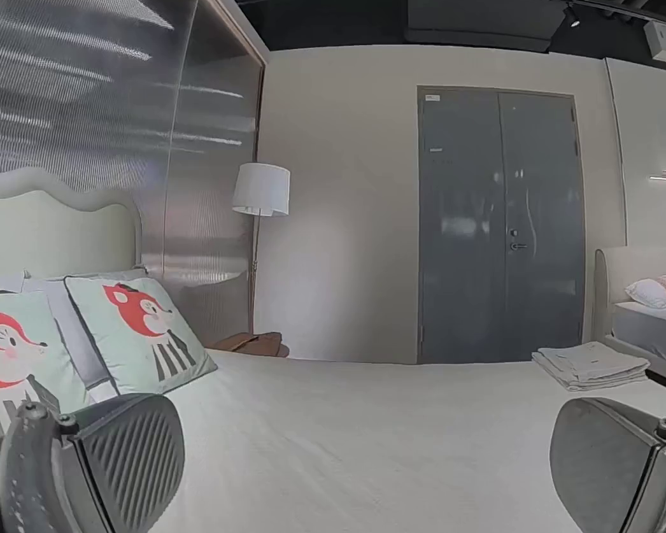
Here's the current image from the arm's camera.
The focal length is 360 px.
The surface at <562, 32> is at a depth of 2485 mm.
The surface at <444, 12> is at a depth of 2266 mm.
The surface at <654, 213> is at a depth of 2370 mm.
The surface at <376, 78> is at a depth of 2831 mm.
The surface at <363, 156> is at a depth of 2869 mm.
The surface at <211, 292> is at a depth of 2341 mm.
